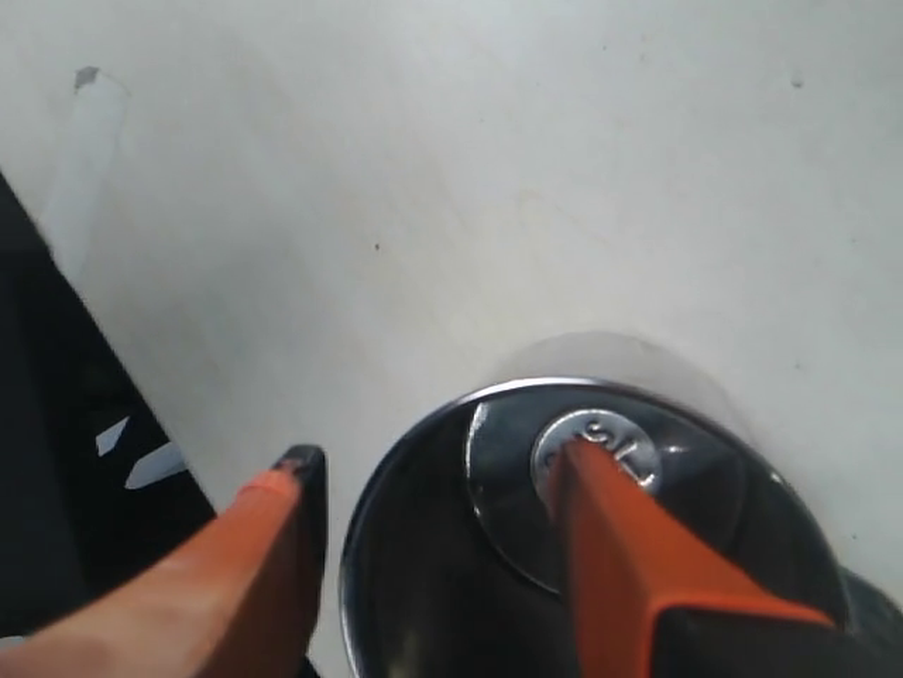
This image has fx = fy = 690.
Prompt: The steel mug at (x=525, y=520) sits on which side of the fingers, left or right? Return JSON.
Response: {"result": "right"}

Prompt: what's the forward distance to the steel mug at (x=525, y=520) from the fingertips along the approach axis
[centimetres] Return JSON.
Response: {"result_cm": 6.0}

